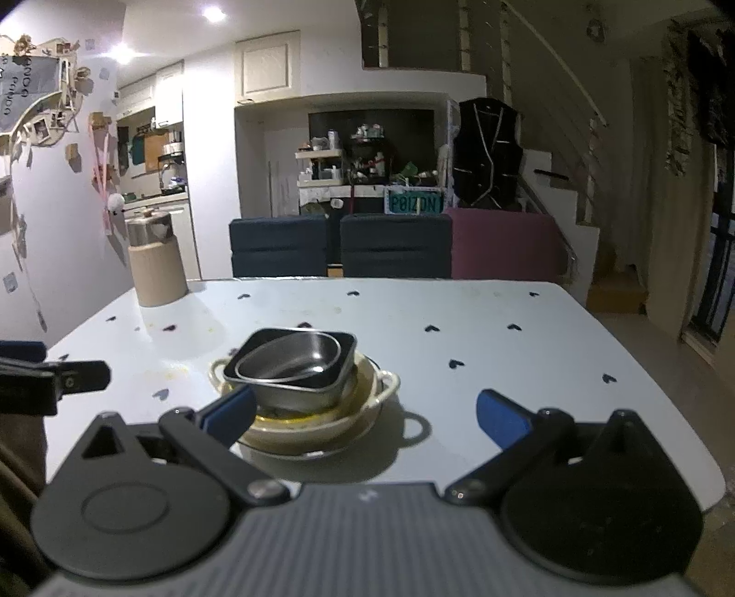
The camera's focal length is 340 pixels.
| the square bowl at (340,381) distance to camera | 0.32 m. |
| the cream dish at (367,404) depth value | 0.34 m. |
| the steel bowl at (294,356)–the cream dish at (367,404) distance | 0.11 m. |
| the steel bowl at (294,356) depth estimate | 0.38 m. |
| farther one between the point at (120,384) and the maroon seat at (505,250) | The maroon seat at (505,250). |
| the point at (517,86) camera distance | 1.72 m. |
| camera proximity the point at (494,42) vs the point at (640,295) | The point at (494,42). |
